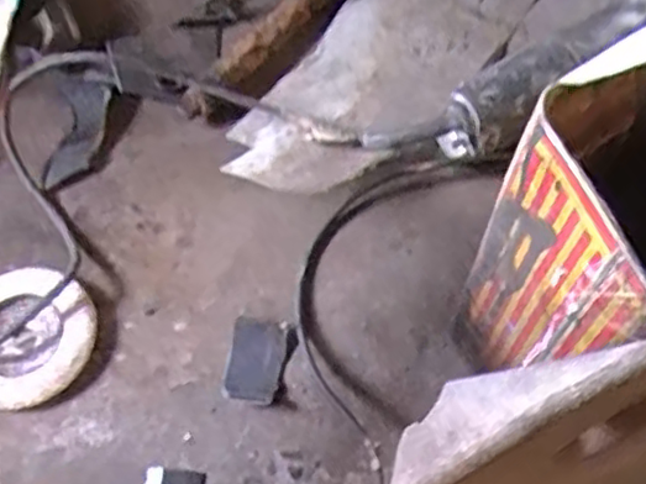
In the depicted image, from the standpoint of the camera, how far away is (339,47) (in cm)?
61.5

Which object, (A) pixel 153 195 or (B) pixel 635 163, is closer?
(B) pixel 635 163

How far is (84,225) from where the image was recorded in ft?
1.816

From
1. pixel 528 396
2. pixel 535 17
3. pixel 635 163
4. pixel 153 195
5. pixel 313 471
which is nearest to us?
pixel 528 396

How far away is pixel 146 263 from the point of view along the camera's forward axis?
55.1 cm

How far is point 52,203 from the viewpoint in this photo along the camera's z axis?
0.567 m

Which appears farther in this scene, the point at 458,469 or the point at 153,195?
the point at 153,195

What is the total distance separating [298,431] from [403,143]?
0.675 feet

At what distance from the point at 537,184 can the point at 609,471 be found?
0.209 meters

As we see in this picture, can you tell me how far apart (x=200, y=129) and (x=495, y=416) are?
0.388 meters

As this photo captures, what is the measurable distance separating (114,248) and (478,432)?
358mm

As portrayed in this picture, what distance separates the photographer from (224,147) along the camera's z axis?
0.572 meters

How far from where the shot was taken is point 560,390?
24.8 centimetres

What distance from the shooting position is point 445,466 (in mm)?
254

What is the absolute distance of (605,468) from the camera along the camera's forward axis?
44.2cm

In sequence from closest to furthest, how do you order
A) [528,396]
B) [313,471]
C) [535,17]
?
[528,396] < [313,471] < [535,17]

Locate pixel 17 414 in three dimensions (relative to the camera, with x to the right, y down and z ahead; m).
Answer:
(-0.189, 0.107, 0.501)

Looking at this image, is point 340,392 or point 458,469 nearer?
point 458,469

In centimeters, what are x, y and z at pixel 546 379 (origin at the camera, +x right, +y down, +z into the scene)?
(7.2, 4.4, 25.2)

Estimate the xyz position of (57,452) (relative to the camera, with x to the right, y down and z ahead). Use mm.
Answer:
(-163, 129, 494)

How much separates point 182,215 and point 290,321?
114 millimetres

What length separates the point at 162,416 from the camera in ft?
1.632

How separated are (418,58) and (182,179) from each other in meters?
0.201
